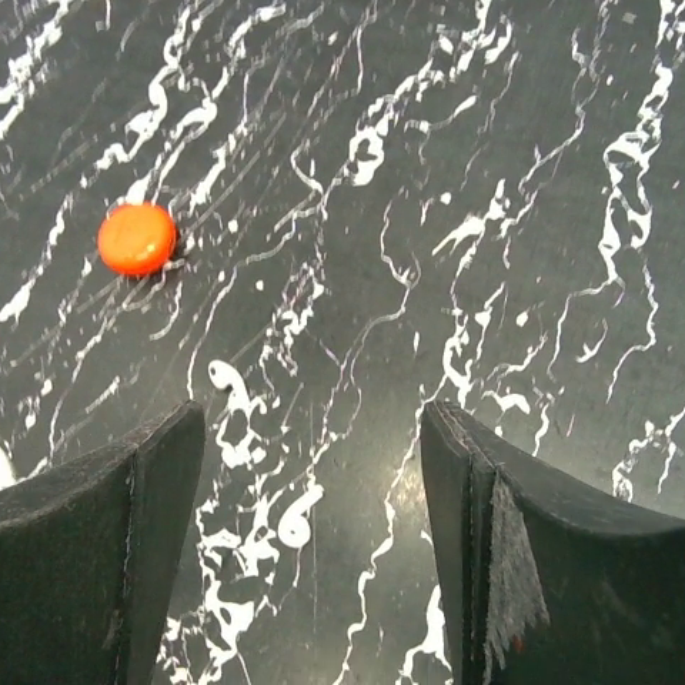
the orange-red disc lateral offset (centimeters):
11.6 to the left
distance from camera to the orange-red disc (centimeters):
34.7
